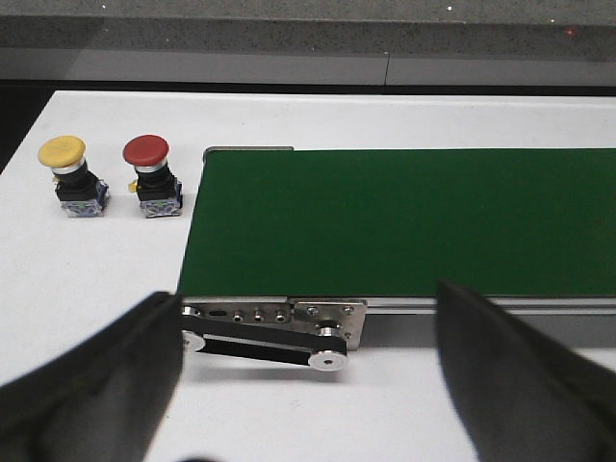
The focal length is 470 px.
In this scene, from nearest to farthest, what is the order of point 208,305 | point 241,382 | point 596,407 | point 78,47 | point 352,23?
point 596,407
point 208,305
point 241,382
point 352,23
point 78,47

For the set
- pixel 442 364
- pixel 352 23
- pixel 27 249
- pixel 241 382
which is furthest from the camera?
pixel 352 23

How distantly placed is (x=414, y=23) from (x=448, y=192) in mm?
235

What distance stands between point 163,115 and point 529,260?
0.429 meters

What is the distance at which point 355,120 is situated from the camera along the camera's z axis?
1.844 feet

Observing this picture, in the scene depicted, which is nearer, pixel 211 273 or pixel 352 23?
pixel 211 273

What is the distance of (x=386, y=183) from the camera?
0.393m

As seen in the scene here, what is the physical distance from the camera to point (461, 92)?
23.47 inches

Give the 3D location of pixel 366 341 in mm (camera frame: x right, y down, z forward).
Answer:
(45, 102, 374)

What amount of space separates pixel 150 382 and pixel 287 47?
1.670 ft

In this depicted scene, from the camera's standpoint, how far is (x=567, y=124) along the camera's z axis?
55.5 cm

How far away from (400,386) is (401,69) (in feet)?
1.230

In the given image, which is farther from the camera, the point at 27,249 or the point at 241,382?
the point at 27,249

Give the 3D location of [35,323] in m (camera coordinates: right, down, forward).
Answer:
(-0.219, 0.090, 0.383)

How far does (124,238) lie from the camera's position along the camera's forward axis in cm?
44.3

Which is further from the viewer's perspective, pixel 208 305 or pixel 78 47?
pixel 78 47

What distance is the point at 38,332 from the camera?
0.378 meters

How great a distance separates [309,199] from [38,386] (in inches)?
12.46

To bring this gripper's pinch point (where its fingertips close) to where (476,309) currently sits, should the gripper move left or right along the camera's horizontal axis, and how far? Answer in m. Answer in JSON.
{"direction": "right", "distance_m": 0.035}

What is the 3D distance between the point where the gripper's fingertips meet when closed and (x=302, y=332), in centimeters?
21.3

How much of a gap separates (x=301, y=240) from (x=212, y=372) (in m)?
0.120

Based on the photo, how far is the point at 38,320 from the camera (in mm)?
385

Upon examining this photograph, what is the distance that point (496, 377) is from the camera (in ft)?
0.292

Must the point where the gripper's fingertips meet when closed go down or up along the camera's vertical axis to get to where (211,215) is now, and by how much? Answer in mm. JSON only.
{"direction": "up", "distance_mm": 30}

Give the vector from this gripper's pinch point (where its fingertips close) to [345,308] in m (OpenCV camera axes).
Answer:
(0.025, 0.033, 0.206)

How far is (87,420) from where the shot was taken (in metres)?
0.069

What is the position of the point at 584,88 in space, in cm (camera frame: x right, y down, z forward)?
(33.7, -15.1, 58.6)
